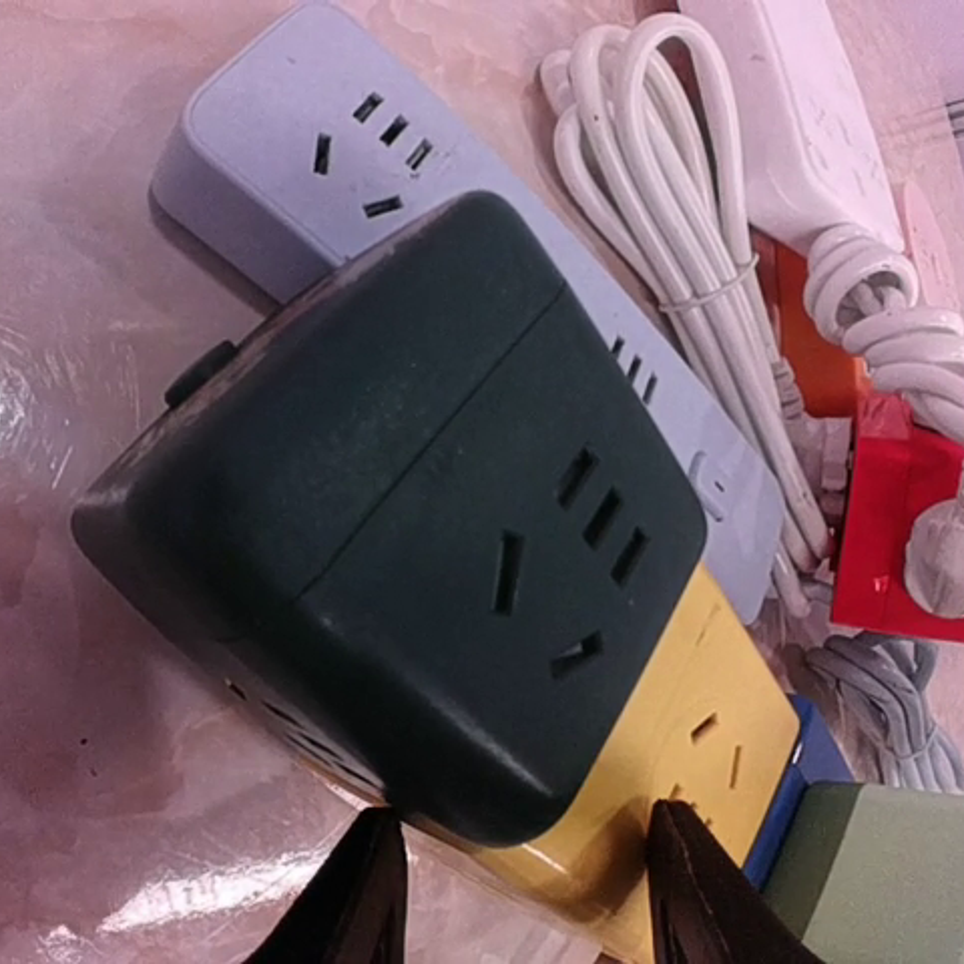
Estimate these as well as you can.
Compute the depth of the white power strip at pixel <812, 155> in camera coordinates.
16.4 cm.

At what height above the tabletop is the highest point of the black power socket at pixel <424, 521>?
7.0 cm.

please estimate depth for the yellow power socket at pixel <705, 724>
10.7 cm.

